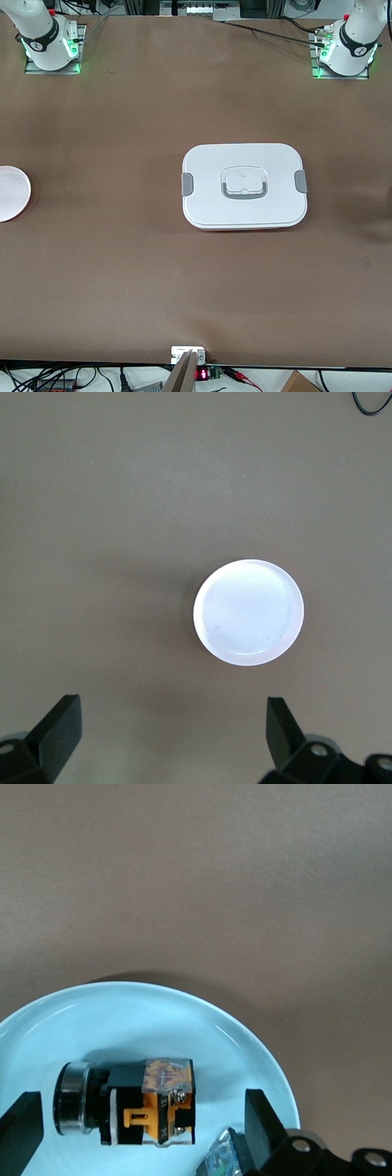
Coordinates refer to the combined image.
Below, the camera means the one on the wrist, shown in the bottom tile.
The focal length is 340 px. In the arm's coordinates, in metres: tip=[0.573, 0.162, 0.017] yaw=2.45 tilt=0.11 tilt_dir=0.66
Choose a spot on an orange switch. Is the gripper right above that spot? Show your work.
Orange switch: at (133, 1102)
Spot straight below the gripper: (145, 1097)
Gap right in the picture ≈ -0.005 m
Gap up in the picture ≈ 0.000 m
Picture right, in the arm's axes = (cos(yaw), sin(yaw)) = (cos(2.45), sin(2.45)) = (-0.770, 0.638)
Picture up, in the arm's axes = (-sin(yaw), cos(yaw)) = (-0.638, -0.770)
Move = gap right × picture right + gap up × picture up = -0.005 × (-0.770, 0.638) + 0.000 × (-0.638, -0.770) = (0.004, -0.003) m
Target = tip + move = (0.573, 0.162) + (0.004, -0.003) = (0.577, 0.159) m
Length of the move = √(0.004² + (-0.003)²) = 0.005 m
Lined up (within 0.02 m)? 0.005 < 0.02, so yes
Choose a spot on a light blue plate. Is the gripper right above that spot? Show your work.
Light blue plate: at (15, 1044)
Spot straight below the gripper: (145, 1097)
Gap right in the picture ≈ -0.074 m
Gap up in the picture ≈ 0.017 m
Picture right, in the arm's axes = (cos(yaw), sin(yaw)) = (cos(2.45), sin(2.45)) = (-0.770, 0.638)
Picture up, in the arm's axes = (-sin(yaw), cos(yaw)) = (-0.638, -0.770)
Move = gap right × picture right + gap up × picture up = -0.074 × (-0.770, 0.638) + 0.017 × (-0.638, -0.770) = (0.046, -0.060) m
Target = tip + move = (0.573, 0.162) + (0.046, -0.060) = (0.619, 0.102) m
Length of the move = √(0.046² + (-0.060)²) = 0.076 m
Lined up (within 0.02 m)? 0.076 ≥ 0.02, so no
